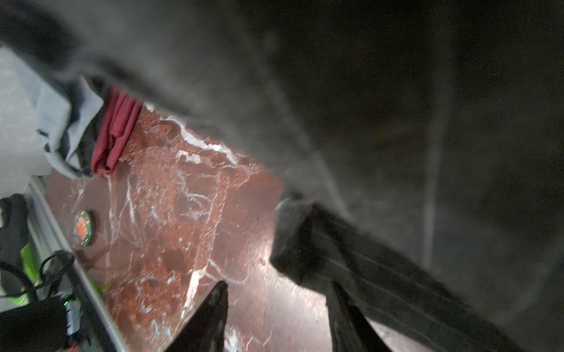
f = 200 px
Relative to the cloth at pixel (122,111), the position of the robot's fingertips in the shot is lower.
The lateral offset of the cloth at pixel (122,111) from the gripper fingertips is 184 millimeters to the left.
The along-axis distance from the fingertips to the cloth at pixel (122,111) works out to 191 millimeters.
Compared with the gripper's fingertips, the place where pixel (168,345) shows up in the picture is lower.
